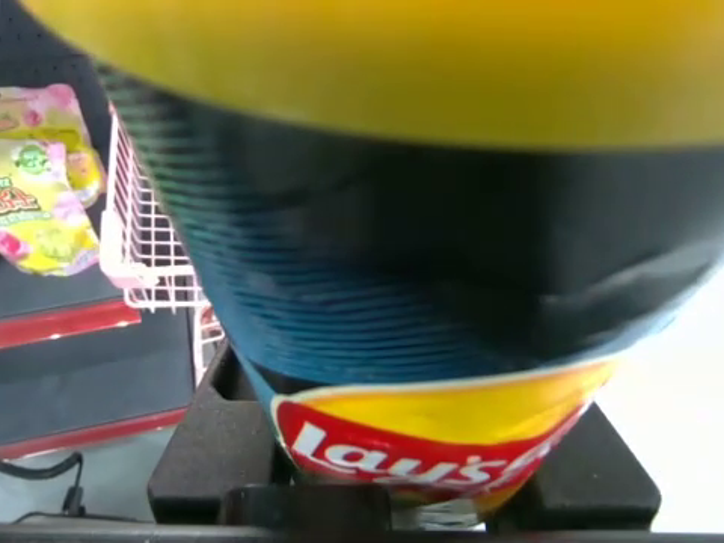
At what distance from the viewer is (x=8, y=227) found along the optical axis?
603 millimetres

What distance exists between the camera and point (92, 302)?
2.206 feet

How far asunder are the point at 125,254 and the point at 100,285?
0.22 metres

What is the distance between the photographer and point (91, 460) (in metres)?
1.02

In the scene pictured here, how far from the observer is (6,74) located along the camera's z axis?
57.5 centimetres

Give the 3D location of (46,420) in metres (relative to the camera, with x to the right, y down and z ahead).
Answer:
(-0.637, 0.300, 0.954)

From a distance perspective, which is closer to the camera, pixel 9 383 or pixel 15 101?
pixel 15 101

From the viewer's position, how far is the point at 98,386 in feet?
3.25

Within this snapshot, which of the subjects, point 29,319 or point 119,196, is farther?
point 29,319

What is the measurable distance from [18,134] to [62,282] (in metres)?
0.20

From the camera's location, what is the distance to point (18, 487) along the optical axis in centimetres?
98.1

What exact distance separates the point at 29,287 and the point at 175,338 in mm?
406

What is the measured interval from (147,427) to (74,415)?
0.14 meters

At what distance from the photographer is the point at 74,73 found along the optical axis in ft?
1.96

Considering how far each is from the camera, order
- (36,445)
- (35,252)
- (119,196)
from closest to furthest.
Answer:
(119,196) < (35,252) < (36,445)

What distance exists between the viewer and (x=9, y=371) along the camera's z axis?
979 millimetres

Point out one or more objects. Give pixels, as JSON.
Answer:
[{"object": "dark chip can", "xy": [349, 272]}]

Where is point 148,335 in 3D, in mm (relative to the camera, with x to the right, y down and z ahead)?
(-463, 139, 1043)
